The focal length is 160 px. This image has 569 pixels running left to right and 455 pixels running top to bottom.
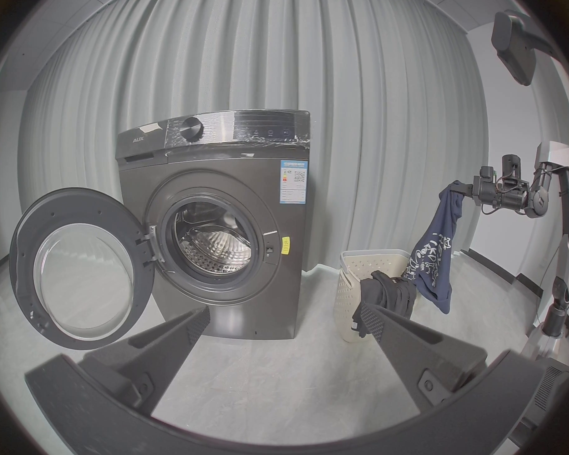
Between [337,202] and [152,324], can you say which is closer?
[152,324]

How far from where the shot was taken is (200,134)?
342mm

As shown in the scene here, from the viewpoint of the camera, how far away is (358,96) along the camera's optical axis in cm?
75.1

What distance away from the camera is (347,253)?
717 mm

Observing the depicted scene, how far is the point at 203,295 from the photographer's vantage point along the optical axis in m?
0.525

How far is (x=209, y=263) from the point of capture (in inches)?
24.94

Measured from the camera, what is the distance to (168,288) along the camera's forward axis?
0.508 m

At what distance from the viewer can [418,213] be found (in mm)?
1078

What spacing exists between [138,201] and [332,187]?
100.3 cm

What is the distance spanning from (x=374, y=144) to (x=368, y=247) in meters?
0.726

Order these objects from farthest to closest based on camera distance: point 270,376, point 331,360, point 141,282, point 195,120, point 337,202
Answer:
point 337,202 → point 331,360 → point 270,376 → point 141,282 → point 195,120

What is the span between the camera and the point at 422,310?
2.398 ft

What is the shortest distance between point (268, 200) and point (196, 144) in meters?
0.237

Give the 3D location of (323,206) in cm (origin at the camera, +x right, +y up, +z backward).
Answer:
(25.3, 13.4, -103.7)

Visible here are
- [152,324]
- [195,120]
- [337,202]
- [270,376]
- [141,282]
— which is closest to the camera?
[195,120]

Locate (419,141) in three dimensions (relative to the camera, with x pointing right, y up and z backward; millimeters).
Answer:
(971, 618, -875)

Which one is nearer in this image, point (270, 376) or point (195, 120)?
point (195, 120)

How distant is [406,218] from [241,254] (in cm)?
121.1

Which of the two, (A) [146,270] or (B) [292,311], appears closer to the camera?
(A) [146,270]

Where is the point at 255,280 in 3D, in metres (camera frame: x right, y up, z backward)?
(-0.093, -0.172, -0.507)

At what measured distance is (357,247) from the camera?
1.130m

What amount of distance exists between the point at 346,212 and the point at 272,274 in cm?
71.9

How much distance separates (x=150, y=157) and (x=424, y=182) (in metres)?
1.543
